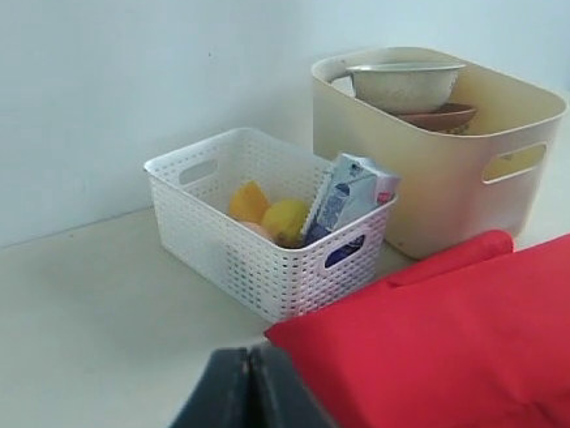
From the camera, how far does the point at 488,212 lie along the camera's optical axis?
632 millimetres

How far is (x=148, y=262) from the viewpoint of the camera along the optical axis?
63.8 cm

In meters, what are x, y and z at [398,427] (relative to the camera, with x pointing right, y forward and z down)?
(0.078, 0.446, 0.147)

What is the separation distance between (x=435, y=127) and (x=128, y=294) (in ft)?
1.166

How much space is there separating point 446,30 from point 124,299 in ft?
1.839

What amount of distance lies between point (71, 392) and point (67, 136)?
0.877 ft

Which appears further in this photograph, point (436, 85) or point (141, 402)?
point (436, 85)

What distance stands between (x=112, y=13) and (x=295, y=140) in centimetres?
28.6

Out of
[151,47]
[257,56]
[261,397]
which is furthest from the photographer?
[257,56]

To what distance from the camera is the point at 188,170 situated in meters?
0.672

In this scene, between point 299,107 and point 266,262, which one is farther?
point 299,107

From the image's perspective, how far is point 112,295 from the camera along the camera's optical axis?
591 mm

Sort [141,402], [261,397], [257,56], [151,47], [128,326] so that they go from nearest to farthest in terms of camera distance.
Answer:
[261,397]
[141,402]
[128,326]
[151,47]
[257,56]

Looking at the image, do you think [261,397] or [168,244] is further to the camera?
[168,244]

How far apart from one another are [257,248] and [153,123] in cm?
23.4

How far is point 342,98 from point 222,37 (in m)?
0.145

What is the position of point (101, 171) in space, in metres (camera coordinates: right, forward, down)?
(-0.196, 0.676, -0.045)

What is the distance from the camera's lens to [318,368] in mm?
490

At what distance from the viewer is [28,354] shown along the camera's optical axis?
52.2 centimetres

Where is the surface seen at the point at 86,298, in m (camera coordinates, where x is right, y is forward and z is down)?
(-0.184, 0.586, 0.078)

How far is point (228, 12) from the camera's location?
67.3cm

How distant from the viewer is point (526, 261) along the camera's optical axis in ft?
1.997

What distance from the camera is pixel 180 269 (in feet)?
2.063
